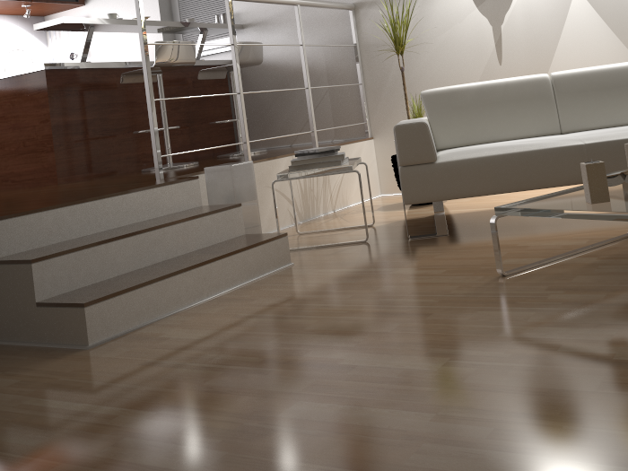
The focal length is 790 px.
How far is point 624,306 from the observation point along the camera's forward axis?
2.38 meters

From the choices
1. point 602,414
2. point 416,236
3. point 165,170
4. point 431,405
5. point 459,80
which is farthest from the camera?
point 459,80

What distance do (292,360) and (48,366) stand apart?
84 centimetres

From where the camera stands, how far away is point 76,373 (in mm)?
2515

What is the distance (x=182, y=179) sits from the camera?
3887mm

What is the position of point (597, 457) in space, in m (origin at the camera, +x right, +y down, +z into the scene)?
(0.51, 0.39, 1.51)

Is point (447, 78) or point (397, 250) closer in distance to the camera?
point (397, 250)

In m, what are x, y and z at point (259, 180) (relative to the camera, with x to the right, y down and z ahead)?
(-0.33, -0.33, 4.81)

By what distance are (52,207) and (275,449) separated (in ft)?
6.15

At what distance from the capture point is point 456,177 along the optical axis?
12.4 ft

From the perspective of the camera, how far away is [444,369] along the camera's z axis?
2.08 m

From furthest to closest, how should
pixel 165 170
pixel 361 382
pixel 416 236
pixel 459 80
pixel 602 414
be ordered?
pixel 459 80 → pixel 165 170 → pixel 416 236 → pixel 361 382 → pixel 602 414

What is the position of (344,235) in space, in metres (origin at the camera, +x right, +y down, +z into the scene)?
(0.17, 0.00, 4.41)

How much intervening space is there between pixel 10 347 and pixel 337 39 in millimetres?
3793

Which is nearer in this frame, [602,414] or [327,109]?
[602,414]

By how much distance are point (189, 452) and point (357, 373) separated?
0.51 metres

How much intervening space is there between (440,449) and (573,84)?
10.2ft

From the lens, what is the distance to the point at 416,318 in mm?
2567

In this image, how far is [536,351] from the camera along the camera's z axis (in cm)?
211

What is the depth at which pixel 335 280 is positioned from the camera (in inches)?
130

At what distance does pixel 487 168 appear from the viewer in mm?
3745

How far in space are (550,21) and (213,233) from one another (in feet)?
9.34

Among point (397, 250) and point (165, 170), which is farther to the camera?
point (165, 170)
